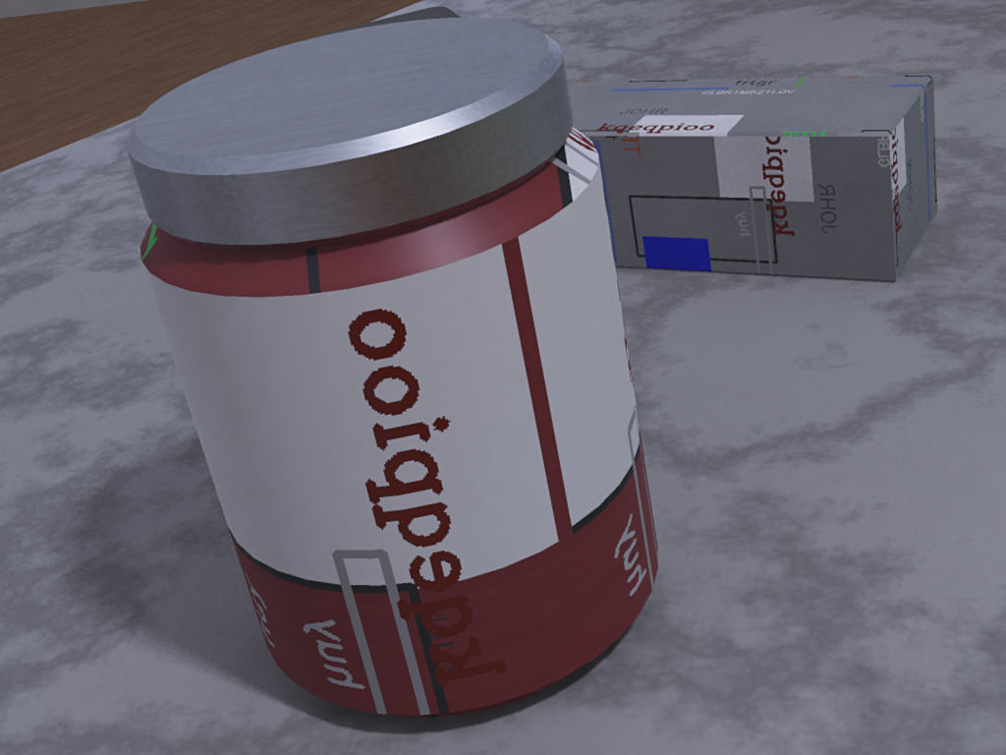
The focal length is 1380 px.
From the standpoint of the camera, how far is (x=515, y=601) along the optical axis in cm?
22.9

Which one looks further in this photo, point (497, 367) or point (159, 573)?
point (159, 573)

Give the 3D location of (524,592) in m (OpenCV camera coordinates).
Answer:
(0.004, 0.036, 0.230)

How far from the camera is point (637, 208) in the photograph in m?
0.389

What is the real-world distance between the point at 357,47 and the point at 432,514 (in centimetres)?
8.5

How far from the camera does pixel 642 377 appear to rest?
0.342 meters

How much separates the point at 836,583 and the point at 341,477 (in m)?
0.100

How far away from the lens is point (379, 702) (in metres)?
0.239

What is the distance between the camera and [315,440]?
0.701ft

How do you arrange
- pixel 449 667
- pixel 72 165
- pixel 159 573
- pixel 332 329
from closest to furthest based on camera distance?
pixel 332 329 < pixel 449 667 < pixel 159 573 < pixel 72 165

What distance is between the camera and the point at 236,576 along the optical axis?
296mm

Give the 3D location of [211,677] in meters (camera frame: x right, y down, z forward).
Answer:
(-0.056, 0.058, 0.267)

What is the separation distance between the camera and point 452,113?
199 mm

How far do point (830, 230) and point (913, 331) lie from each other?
40 millimetres

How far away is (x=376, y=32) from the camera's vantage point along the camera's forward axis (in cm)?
25.0

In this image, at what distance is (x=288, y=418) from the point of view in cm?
21.3

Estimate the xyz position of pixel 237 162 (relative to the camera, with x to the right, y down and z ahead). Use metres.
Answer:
(-0.038, -0.031, 0.198)

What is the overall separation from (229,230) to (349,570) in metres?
0.060

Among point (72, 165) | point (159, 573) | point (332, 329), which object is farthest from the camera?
point (72, 165)

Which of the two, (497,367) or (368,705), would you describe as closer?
(497,367)

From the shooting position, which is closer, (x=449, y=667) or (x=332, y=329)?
(x=332, y=329)

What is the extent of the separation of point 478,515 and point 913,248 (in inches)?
7.91

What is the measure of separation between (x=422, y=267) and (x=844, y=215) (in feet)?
0.624
